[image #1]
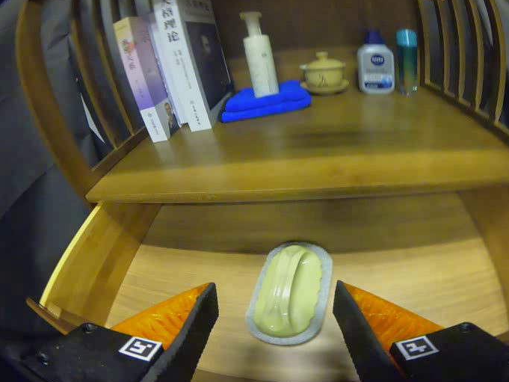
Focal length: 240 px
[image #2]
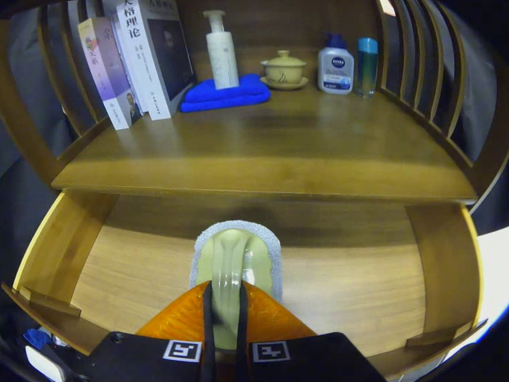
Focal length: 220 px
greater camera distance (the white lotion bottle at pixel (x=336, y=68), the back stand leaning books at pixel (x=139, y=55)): the white lotion bottle
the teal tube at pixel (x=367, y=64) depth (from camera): 11 inches
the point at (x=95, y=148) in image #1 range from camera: 29 inches
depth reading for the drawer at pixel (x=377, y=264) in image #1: 9 inches
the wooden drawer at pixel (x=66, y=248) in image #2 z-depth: 8 inches
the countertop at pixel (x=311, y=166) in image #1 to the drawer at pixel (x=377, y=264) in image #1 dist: 6 inches
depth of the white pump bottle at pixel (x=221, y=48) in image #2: 11 inches
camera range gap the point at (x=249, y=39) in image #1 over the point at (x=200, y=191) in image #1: 4 inches
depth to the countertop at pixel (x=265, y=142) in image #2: 9 inches
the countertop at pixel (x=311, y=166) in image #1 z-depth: 9 inches
